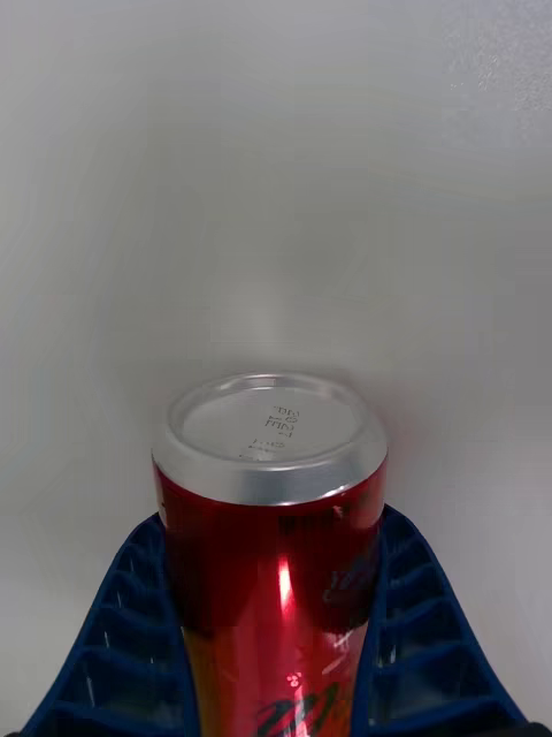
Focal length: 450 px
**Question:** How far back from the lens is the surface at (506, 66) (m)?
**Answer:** approximately 0.093 m

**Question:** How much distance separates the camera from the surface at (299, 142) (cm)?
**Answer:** approximately 10.6 cm

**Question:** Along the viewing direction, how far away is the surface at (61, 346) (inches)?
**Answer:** approximately 5.6 in

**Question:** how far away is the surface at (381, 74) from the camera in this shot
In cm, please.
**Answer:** approximately 9.8 cm

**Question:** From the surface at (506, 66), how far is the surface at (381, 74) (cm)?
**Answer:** approximately 2.5 cm

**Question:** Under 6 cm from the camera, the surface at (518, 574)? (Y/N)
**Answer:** N

